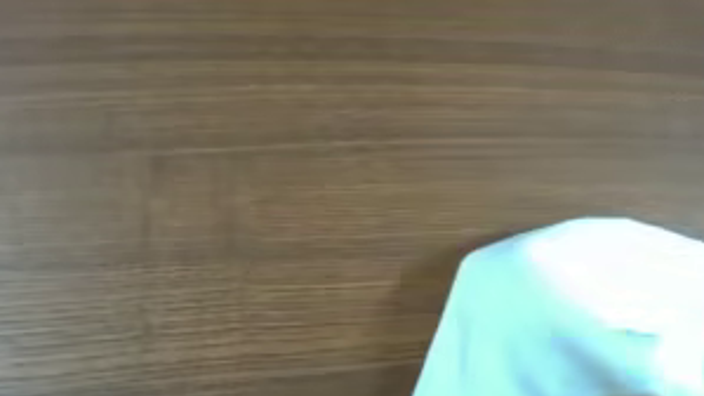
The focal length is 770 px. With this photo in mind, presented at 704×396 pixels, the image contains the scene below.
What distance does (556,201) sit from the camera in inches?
15.40

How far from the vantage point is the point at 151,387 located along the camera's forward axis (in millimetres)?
325

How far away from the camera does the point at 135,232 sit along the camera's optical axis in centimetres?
34.3

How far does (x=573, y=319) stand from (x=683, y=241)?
0.259 ft

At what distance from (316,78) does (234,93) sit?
0.04 metres

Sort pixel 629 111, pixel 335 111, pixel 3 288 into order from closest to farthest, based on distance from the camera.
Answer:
pixel 3 288
pixel 335 111
pixel 629 111

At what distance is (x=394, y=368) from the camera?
349mm

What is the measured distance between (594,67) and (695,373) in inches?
6.79

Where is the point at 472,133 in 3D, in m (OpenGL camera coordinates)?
(0.062, 0.033, -0.392)

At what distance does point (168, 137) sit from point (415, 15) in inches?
5.65

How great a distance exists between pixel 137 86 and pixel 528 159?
19.6 cm

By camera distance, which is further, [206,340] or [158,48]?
[158,48]

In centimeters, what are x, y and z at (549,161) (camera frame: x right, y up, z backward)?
(10.4, 1.9, -39.7)

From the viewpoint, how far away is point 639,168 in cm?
40.8

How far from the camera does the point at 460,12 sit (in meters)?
0.41

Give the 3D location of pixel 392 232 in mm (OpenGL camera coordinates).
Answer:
(20, -17, -368)

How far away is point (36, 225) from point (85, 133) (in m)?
0.05

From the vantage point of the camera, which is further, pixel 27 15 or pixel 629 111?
pixel 629 111

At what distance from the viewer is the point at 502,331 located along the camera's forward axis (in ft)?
1.15

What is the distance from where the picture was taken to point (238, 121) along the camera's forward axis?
0.37m

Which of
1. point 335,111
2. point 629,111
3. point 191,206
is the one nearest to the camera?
point 191,206

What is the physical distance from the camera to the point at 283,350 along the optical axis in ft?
1.12

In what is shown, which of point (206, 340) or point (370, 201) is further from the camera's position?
point (370, 201)
